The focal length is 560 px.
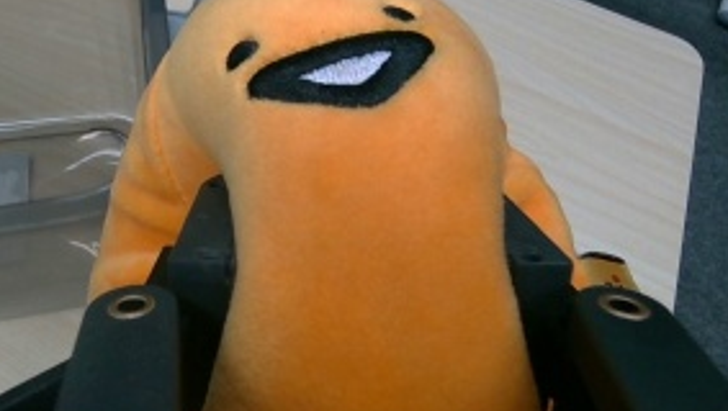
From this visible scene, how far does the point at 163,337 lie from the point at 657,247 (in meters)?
0.371

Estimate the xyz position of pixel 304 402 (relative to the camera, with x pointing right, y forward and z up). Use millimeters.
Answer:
(-8, 70, -24)

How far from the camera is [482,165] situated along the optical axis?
8.2cm

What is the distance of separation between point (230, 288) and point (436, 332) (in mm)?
28

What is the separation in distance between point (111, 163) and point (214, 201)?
0.884 feet

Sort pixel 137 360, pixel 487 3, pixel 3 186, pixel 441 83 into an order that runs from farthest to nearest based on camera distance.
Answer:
pixel 487 3 > pixel 3 186 > pixel 441 83 > pixel 137 360

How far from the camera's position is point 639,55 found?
46.3 centimetres

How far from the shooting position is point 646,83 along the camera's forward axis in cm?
44.9

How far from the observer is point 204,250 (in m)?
0.076

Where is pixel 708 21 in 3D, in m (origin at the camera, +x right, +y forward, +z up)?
(0.902, 1.566, 0.489)

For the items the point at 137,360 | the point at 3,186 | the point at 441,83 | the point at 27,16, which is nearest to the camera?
the point at 137,360

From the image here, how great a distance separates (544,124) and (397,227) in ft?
1.178

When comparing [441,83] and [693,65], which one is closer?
[441,83]

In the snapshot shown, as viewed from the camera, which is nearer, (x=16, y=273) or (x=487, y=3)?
(x=16, y=273)

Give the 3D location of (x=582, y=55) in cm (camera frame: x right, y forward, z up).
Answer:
(16.8, 45.2, 11.8)

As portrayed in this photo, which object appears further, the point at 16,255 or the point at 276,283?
the point at 16,255

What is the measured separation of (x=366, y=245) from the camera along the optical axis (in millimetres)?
74

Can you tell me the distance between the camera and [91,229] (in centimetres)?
20.0

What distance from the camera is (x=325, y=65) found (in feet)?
0.275

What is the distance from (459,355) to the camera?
2.87 inches

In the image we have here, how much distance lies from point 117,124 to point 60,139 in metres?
0.035

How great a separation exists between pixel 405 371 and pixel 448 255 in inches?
0.62

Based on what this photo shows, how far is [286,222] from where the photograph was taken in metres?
0.075
